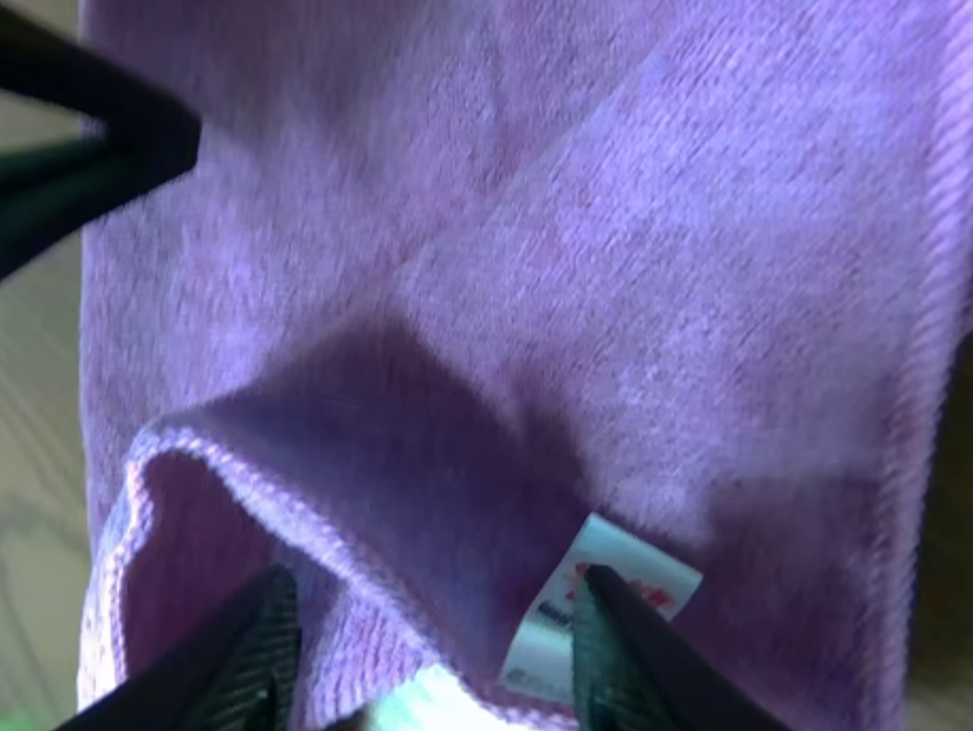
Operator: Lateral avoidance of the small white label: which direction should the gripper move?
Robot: left
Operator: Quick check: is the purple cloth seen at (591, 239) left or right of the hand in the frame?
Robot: right
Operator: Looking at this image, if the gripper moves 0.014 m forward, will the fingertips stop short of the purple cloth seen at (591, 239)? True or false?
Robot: true
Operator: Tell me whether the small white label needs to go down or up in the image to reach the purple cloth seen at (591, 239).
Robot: up
